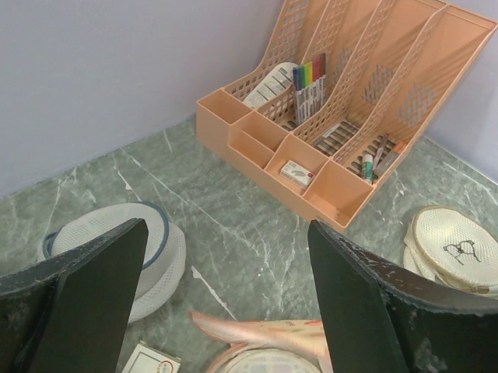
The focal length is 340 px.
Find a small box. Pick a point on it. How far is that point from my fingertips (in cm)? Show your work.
Where the fingertips would meet: pixel (226, 228), depth ≈ 14.9 cm
Small box: pixel (292, 171), depth ≈ 57.4 cm
Forward = object depth - fingertip depth = 57.4 - 14.9 = 42.5 cm
Right of the fingertips ≈ 9.6 cm
Down from the fingertips ≈ -4.7 cm
Distance = √(forward² + right² + down²) = √(42.5² + 9.6² + (-4.7)²) = 43.8 cm
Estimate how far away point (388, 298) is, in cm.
7.0
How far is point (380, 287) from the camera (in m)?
0.08
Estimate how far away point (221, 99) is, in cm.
61.3
